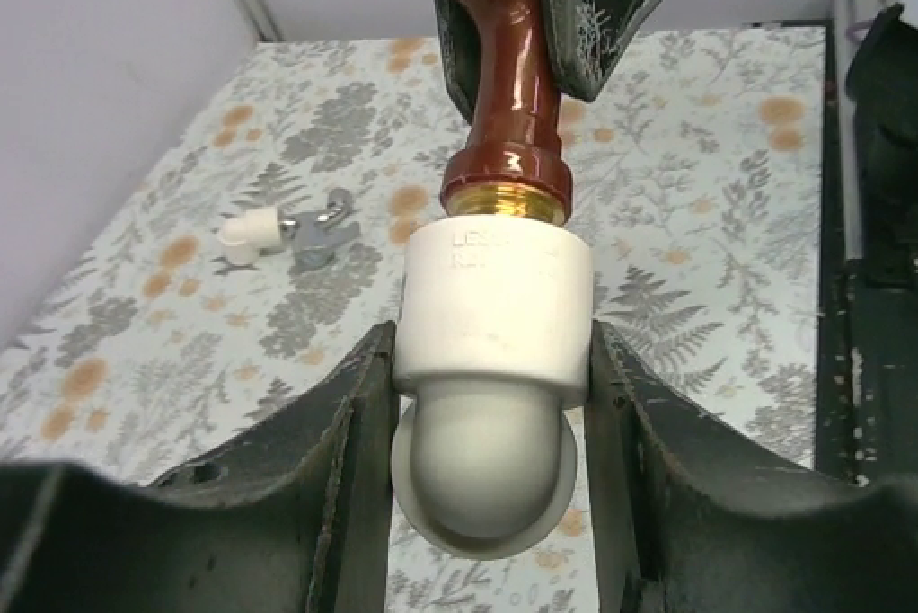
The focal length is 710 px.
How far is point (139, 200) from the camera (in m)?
0.77
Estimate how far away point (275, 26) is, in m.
0.98
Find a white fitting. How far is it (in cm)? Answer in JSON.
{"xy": [493, 331], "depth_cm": 11.8}
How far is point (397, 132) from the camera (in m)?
0.75
